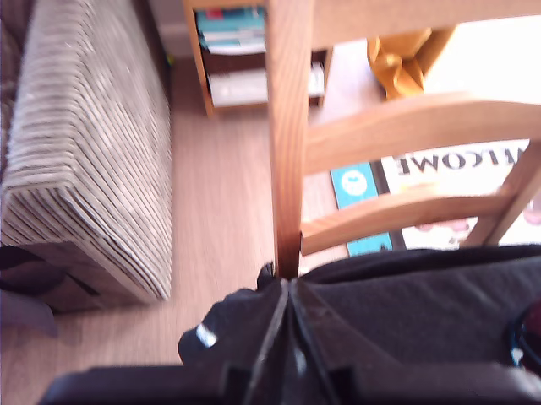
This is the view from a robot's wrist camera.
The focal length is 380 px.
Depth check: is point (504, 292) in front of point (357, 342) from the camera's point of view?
nope
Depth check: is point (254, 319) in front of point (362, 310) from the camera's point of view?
yep
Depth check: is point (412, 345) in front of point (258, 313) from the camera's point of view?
nope
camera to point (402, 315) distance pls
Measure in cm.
37.5 cm
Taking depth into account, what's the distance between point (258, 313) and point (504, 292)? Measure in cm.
37.0 cm
